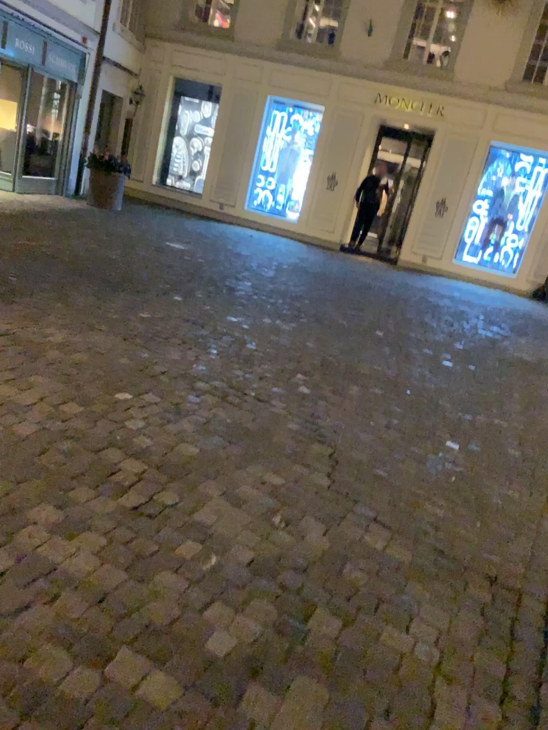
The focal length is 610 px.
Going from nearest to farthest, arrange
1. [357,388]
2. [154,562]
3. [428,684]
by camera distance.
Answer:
[428,684], [154,562], [357,388]

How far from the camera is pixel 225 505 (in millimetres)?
2354

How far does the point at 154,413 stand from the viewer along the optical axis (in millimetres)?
3006

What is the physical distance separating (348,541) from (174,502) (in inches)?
26.6

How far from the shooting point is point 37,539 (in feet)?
6.30

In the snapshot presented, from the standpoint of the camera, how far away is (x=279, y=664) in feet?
5.47

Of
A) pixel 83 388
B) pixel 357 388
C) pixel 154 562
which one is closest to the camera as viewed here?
pixel 154 562

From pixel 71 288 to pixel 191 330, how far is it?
1.21 m

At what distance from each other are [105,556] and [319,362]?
280 centimetres

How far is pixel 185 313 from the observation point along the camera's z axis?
4.93 meters

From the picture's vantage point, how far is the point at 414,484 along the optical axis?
9.67ft

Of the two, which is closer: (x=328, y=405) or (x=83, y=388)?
(x=83, y=388)

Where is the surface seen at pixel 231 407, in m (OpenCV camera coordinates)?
(-0.23, 0.28, 3.30)

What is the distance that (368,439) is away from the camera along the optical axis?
3.41 m

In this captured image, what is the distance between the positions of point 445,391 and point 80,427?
294 cm

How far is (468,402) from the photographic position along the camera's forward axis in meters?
4.66

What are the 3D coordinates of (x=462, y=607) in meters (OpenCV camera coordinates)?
(0.65, 0.86, 2.07)

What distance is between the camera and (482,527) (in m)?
2.67

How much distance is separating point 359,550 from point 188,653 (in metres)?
0.85

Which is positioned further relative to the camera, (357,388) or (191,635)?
(357,388)

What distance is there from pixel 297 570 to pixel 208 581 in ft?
1.07

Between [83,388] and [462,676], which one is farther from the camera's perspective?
[83,388]

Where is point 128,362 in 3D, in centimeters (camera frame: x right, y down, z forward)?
(-86, 3, 360)
